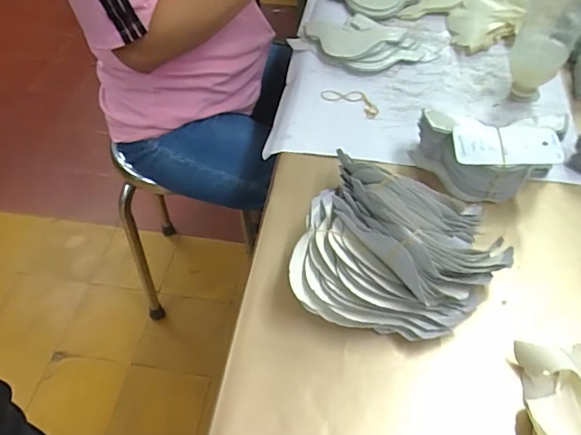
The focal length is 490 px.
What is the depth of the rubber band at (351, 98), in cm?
64.8
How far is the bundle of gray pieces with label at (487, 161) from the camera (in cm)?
52.8
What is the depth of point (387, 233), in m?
0.41
